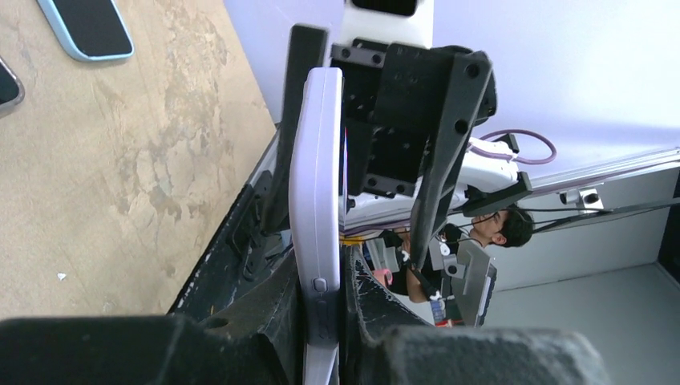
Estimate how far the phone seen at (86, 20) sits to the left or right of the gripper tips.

0.220 m to the left

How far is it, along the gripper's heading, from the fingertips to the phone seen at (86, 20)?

Approximately 0.234 m

